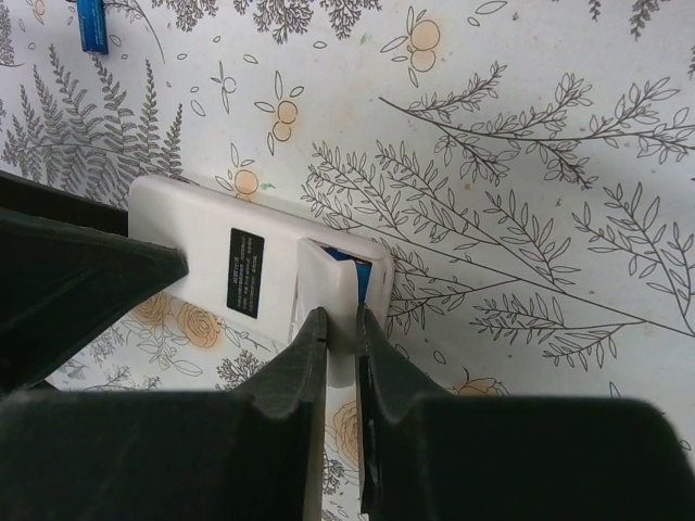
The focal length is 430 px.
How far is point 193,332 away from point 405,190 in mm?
139

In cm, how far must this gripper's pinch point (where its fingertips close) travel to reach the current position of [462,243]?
5.1

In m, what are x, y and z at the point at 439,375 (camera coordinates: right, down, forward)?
(0.036, 0.044, 0.170)

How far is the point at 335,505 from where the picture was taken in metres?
0.210

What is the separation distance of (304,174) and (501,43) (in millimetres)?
85

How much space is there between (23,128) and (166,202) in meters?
0.139

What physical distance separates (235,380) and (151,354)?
0.201ft

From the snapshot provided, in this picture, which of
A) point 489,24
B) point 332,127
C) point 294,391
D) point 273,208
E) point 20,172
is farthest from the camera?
point 20,172

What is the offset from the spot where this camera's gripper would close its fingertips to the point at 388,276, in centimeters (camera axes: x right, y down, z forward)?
(1.7, -1.5, 1.2)

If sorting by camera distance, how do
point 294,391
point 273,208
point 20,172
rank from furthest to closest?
point 20,172, point 273,208, point 294,391

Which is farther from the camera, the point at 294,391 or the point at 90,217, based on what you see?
the point at 90,217

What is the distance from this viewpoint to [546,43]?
0.425ft

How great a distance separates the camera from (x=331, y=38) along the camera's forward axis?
158mm

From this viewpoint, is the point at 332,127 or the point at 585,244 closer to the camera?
the point at 585,244

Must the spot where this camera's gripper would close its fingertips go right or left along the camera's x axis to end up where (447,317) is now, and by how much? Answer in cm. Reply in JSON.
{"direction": "right", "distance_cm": 4.0}

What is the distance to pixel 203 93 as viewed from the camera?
189 mm

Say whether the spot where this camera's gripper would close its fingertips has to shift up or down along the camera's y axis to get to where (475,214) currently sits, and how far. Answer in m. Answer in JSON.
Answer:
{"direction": "up", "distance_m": 0.037}

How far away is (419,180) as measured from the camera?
156mm

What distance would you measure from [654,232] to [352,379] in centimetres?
10.8

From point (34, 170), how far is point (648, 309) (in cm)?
31.8

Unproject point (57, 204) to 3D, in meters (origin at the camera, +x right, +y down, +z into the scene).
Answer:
(-0.129, -0.027, 0.187)

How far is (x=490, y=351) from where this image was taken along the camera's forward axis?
0.159m

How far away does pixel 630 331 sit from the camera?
0.137 metres

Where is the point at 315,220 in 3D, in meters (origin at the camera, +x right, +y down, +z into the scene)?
(-0.014, -0.018, 0.178)

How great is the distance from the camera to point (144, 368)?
25.1cm

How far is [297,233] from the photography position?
0.163 m
